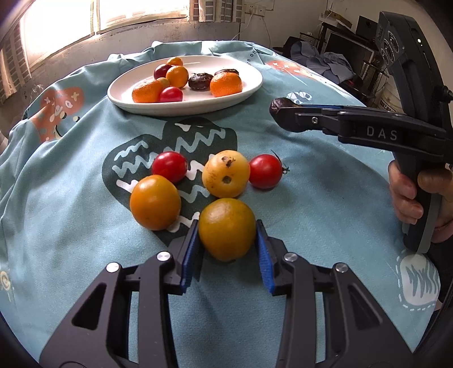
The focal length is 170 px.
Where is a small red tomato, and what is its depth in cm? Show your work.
Position in the image: (170, 165)
Edges: (154, 158), (186, 172)
Span in pixels = √((186 − 154)² + (172 − 158)²) = 35 px
Physical span ≈ 2.9 cm
Depth = focal length × physical span / span in pixels = 170 × 2.9 / 35 = 14.1 cm
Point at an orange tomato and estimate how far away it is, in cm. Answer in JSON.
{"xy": [155, 203], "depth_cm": 10.6}
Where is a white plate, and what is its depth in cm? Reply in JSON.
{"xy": [195, 102], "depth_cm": 16.8}
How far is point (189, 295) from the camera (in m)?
0.095
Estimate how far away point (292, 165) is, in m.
0.172
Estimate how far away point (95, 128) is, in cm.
18.8
